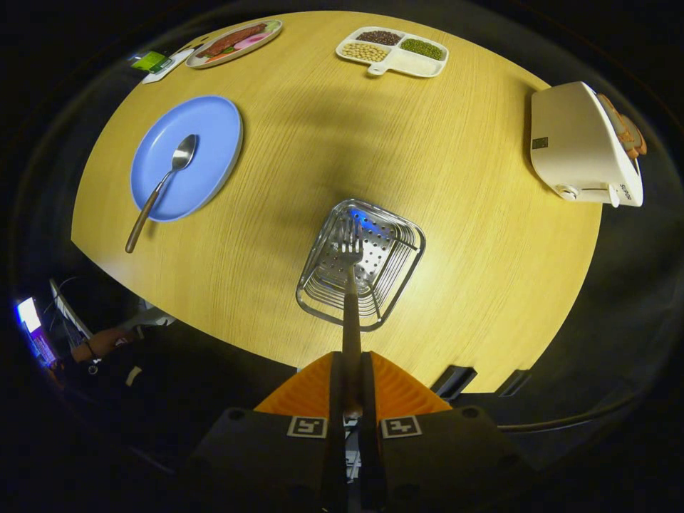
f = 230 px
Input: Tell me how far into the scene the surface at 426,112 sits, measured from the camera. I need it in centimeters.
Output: 23 centimeters.
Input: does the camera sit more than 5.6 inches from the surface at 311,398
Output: No.
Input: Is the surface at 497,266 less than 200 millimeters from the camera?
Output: No.
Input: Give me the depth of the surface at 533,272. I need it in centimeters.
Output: 26 centimeters.
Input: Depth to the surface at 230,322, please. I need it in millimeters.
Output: 315 millimeters.
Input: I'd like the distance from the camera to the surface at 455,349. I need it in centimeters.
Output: 30 centimeters.
